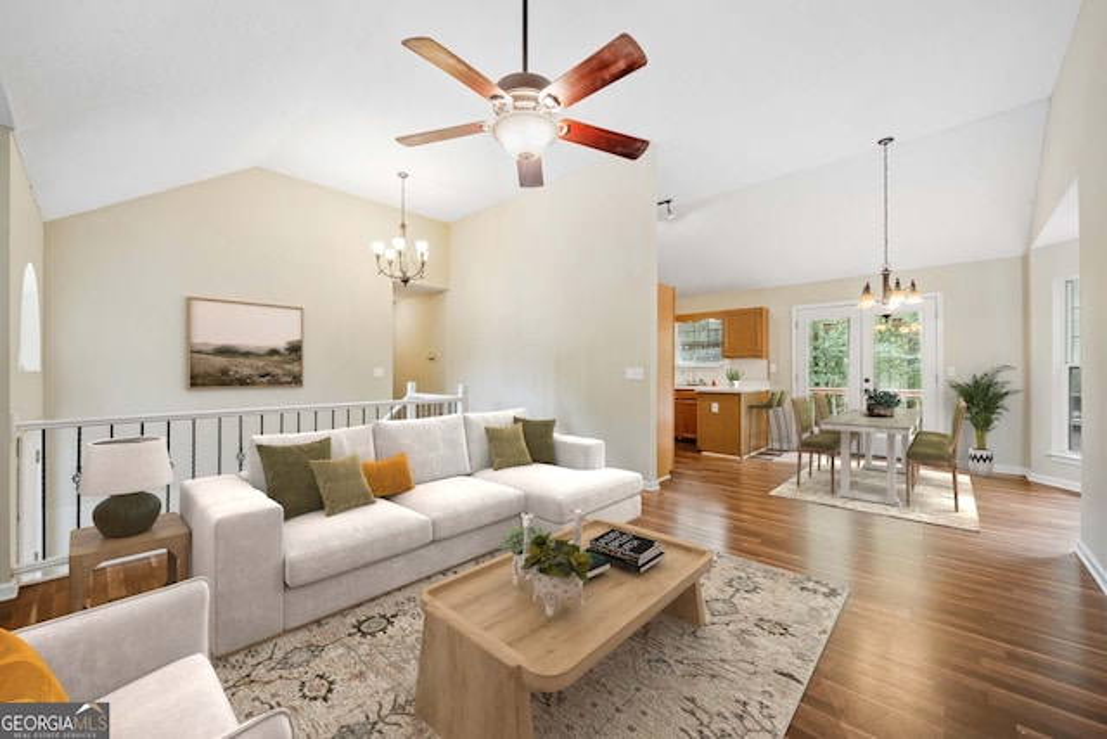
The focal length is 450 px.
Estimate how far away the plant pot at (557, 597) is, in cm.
160.3
